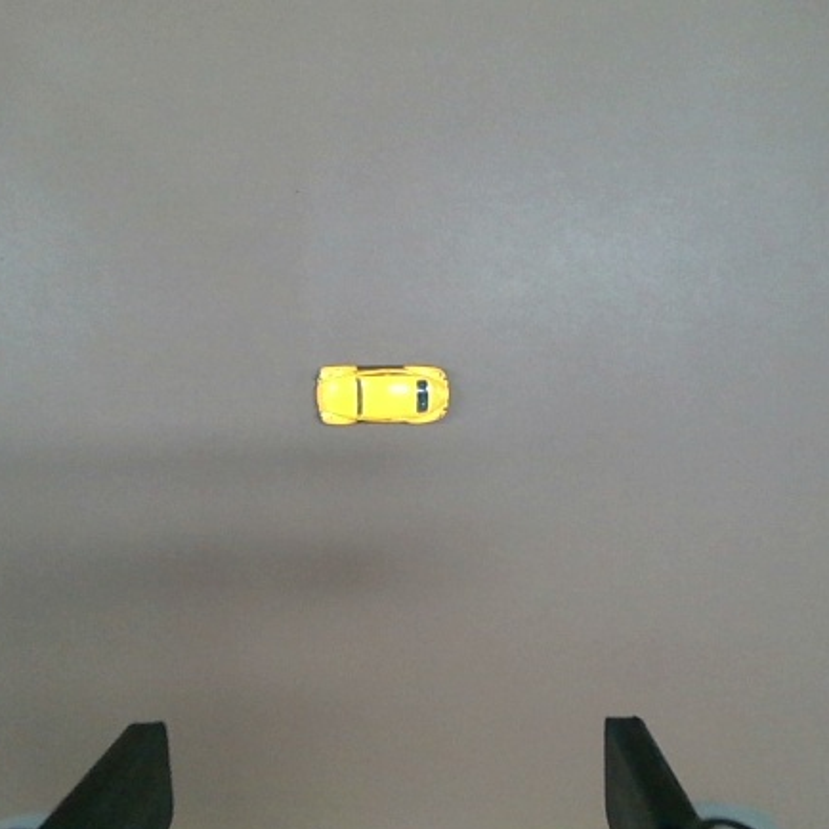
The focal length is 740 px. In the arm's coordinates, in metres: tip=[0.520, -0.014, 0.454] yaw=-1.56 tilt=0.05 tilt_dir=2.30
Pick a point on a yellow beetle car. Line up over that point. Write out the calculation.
Yellow beetle car: at (350, 392)
Going straight down, the gripper lands at: (442, 450)
Offset right in the image ~ -0.069 m
Offset up in the image ~ 0.051 m
Image right, in the arm's axes = (cos(yaw), sin(yaw)) = (cos(-1.56), sin(-1.56)) = (0.011, -1.000)
Image up, in the arm's axes = (-sin(yaw), cos(yaw)) = (1.000, 0.011)
Move = offset right * image right + offset up * image up = -0.069 * (0.011, -1.000) + 0.051 * (1.000, 0.011) = (0.050, 0.070) m
New position = tip + move = (0.520, -0.014) + (0.050, 0.070) = (0.570, 0.056) m
Distance to move = sqrt(0.050**2 + 0.070**2) = 0.086 m
Lined up before moving (within 0.02 m)? 0.086 >= 0.02, so no
